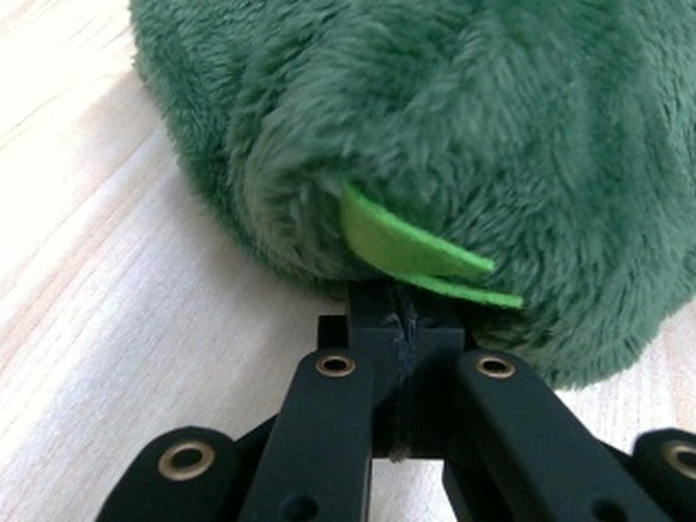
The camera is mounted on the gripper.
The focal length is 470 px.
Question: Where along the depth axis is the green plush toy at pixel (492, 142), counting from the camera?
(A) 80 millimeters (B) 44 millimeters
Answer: A

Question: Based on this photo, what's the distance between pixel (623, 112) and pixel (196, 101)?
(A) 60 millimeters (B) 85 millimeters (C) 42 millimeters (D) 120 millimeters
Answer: B

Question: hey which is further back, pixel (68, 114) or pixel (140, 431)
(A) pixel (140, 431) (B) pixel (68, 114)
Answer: B

